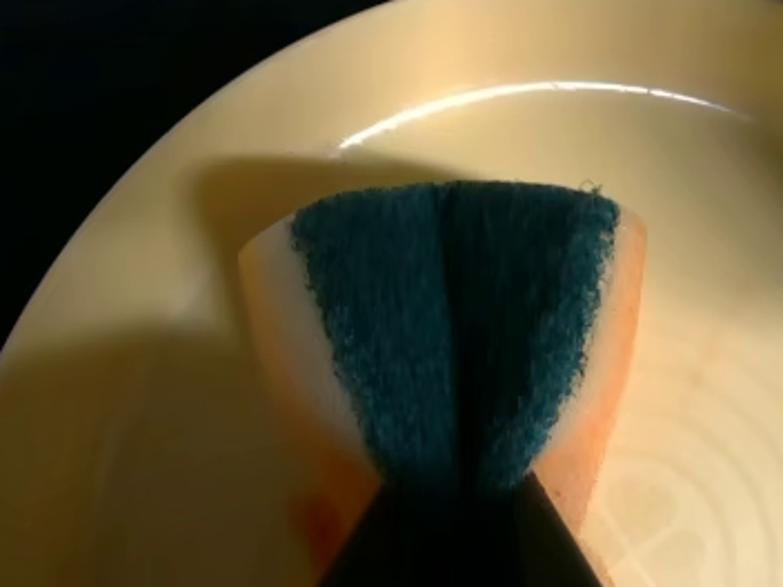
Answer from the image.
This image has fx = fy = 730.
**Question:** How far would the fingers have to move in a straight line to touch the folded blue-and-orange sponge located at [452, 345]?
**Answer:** 2.4 centimeters.

